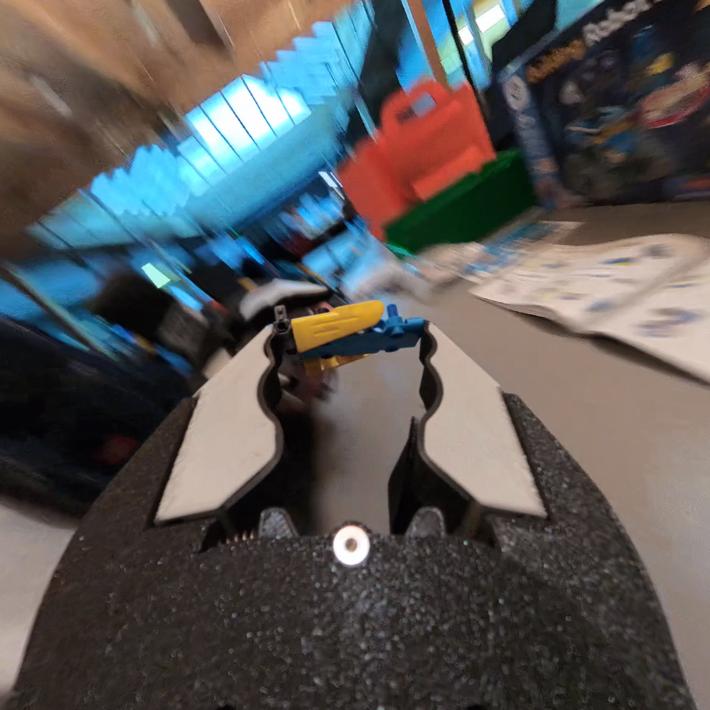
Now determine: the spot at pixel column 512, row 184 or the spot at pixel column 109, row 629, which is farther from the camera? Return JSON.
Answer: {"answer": "spot at pixel column 512, row 184"}
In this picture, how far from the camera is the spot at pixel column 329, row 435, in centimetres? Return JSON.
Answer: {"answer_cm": 33.5}
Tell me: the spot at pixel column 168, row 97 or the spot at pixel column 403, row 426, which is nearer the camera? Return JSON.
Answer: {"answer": "spot at pixel column 403, row 426"}
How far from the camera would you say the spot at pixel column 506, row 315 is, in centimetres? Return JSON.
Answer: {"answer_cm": 34.9}
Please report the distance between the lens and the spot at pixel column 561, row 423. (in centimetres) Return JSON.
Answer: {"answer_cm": 21.1}
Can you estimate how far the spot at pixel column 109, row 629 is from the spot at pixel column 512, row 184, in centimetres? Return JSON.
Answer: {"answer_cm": 70.2}
